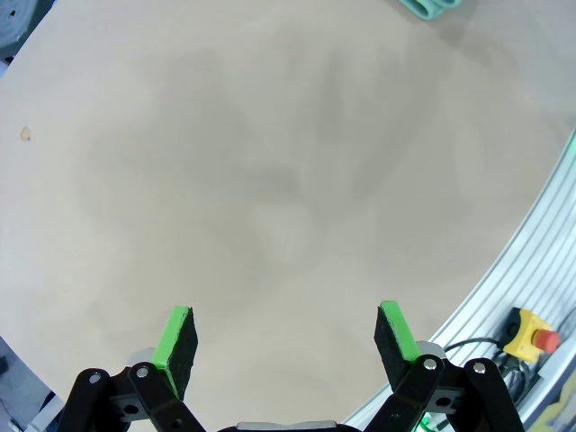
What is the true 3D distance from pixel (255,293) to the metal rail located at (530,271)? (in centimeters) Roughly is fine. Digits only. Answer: 49
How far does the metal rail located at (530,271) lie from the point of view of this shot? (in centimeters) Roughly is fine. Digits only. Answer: 46
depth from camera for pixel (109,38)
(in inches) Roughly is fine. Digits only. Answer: 11
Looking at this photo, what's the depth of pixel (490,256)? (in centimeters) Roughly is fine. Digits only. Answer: 31
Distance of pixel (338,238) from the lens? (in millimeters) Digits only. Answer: 305
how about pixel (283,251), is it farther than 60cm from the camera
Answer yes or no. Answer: no
